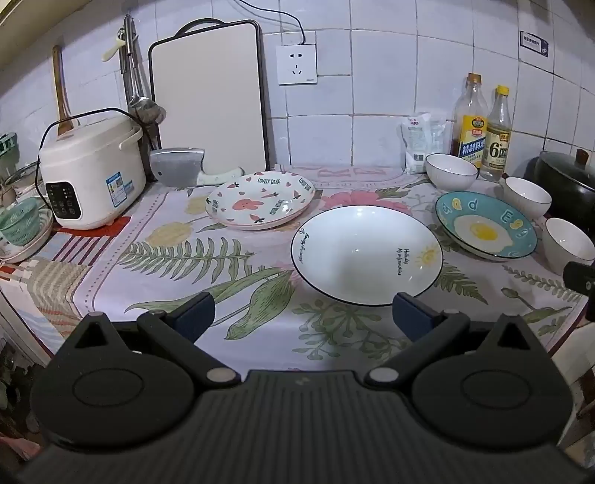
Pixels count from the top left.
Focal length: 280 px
From the lens, the point at [483, 229] is about 39.9 cm away.
From where the picture was taken, the point at [306, 336] is about 28.4 cm away.
Of the point at [334, 357] and the point at [211, 288], the more remote from the camera is the point at [211, 288].
